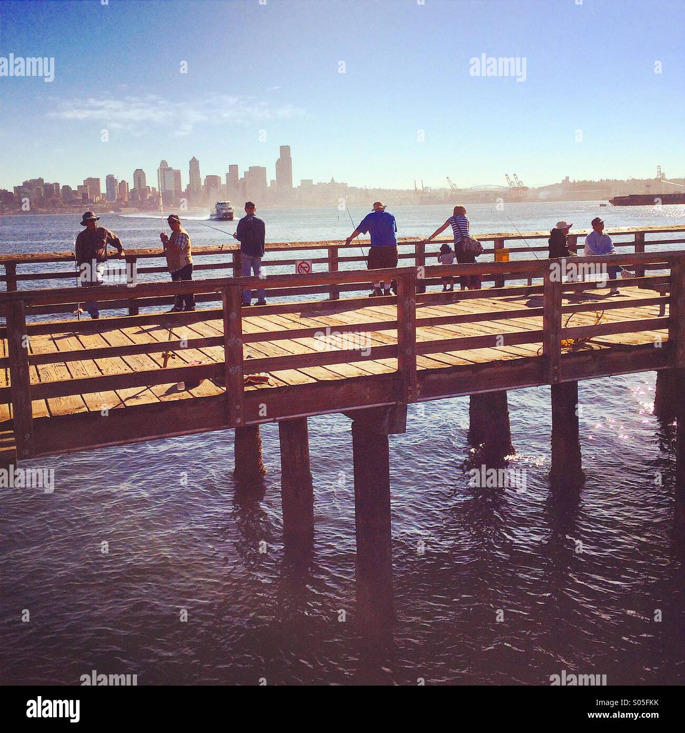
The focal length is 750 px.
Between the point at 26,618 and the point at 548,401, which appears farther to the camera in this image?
the point at 548,401

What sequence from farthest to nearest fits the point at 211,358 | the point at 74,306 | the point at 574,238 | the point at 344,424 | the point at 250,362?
the point at 344,424
the point at 574,238
the point at 74,306
the point at 211,358
the point at 250,362

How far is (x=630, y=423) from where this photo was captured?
17.3 m

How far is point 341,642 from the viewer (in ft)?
29.8

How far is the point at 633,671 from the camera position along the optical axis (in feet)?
27.8

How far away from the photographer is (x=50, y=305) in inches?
282

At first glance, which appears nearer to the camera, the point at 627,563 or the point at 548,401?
the point at 627,563

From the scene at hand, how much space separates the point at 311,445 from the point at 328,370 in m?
9.08

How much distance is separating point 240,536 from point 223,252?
15.5ft

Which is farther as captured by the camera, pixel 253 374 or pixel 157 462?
pixel 157 462

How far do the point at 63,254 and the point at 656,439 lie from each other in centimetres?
1226

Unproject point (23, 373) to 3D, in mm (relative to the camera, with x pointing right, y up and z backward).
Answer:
(-2614, -54, -6156)

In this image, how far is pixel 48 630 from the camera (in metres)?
9.61

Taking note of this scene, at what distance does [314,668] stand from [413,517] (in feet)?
14.3

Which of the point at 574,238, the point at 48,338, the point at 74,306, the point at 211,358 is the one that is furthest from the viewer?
the point at 574,238

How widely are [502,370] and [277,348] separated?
8.58 ft

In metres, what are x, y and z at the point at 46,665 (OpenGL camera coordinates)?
(-3.51, -3.53, -8.90)

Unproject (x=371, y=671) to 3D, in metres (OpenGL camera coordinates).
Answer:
(0.33, -3.47, -8.57)

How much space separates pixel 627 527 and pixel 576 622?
2.88 m

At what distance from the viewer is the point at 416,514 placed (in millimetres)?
12711

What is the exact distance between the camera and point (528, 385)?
28.2ft

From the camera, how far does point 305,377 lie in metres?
7.77

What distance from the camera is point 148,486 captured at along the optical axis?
1450 cm
